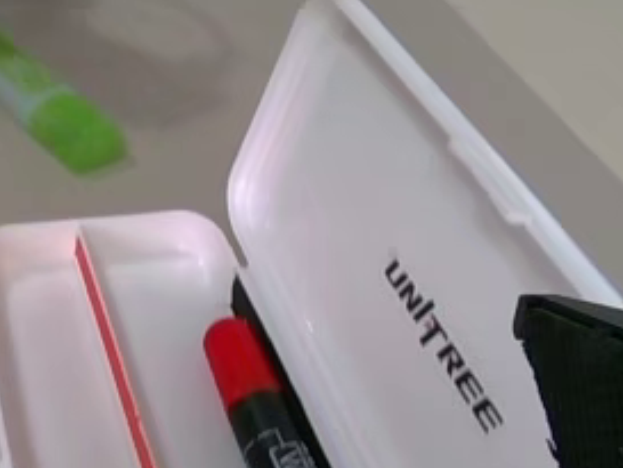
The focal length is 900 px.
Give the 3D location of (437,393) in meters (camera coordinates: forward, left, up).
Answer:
(0.215, -0.028, -0.037)

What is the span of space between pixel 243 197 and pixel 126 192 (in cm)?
8.1

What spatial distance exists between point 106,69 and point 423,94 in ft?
0.76

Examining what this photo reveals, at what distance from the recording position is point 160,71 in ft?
1.39

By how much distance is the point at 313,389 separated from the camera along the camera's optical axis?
0.24 metres

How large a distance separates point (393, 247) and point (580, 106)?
294mm

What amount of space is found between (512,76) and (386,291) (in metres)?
0.30

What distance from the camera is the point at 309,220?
26.1 cm

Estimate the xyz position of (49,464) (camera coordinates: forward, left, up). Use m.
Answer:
(0.238, 0.072, -0.064)

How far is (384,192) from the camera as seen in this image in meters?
0.23

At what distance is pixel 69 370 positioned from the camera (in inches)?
10.36

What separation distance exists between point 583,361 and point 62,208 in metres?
0.27

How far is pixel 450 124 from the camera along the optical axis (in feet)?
0.70

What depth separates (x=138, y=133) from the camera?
379 millimetres

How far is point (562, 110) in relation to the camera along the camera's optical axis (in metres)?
0.48

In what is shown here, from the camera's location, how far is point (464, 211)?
0.687 feet

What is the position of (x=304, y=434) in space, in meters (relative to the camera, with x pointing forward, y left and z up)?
(0.236, 0.002, -0.053)

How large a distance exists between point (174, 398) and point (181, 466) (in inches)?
0.91
